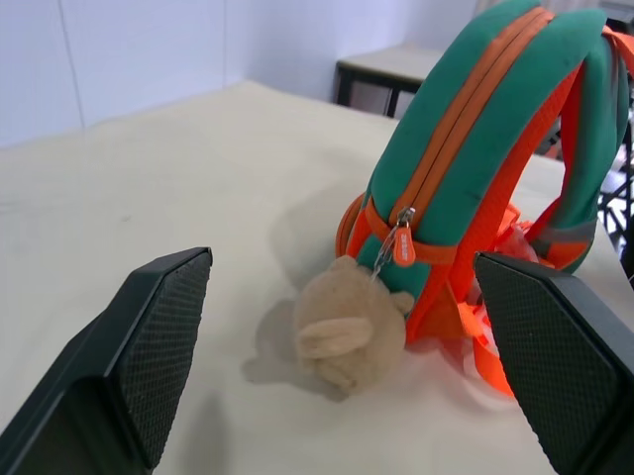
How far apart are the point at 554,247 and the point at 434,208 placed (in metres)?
0.136

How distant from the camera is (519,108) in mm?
172

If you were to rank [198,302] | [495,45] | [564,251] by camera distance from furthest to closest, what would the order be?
[564,251] → [495,45] → [198,302]

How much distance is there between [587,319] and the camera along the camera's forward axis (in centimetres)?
6.5

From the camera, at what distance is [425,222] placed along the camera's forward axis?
0.197 meters

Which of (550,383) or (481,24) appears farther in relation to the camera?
(481,24)

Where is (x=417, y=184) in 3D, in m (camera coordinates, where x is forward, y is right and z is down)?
(0.194, 0.050, -0.027)

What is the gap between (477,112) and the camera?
0.581 feet

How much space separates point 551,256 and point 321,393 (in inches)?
7.53

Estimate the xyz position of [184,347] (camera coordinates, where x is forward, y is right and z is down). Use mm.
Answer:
(84, -29, 24)

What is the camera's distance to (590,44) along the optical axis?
174 millimetres

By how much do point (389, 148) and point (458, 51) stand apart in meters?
0.056

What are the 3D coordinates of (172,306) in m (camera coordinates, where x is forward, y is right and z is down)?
(0.077, -0.029, 0.013)

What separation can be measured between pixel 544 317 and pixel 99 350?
0.079 metres

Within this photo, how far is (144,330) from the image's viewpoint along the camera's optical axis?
0.065 m

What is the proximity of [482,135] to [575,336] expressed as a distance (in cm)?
13.4

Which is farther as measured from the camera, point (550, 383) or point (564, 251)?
point (564, 251)

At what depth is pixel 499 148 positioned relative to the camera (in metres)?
0.178

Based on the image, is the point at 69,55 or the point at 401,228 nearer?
the point at 401,228

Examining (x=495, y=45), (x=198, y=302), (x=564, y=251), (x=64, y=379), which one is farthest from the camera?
(x=564, y=251)

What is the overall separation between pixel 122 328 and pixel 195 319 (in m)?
0.029

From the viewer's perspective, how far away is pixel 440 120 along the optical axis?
0.185 m

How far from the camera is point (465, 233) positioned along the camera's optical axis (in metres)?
0.200
